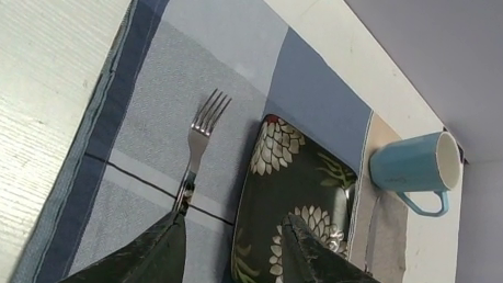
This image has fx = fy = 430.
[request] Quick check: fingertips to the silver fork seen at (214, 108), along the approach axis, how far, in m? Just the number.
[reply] 0.258
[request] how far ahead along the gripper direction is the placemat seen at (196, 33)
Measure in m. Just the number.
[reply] 0.314
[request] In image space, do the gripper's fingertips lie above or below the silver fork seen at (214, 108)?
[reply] below
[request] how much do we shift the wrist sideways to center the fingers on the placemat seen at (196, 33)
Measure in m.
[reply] 0.051 to the left
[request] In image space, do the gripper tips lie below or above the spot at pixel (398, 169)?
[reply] below
